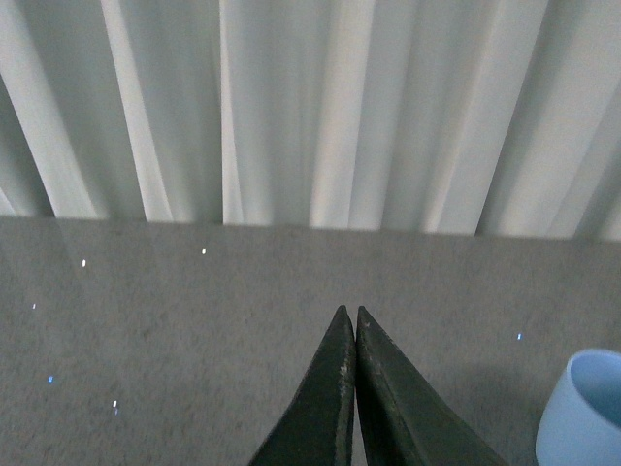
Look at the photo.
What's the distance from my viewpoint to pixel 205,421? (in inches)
14 inches
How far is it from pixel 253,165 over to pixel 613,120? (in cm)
53 centimeters
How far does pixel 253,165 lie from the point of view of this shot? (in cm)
60 centimeters
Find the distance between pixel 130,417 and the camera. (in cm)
36 centimeters
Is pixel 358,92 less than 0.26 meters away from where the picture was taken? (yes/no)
No
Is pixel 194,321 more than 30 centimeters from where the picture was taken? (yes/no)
Yes
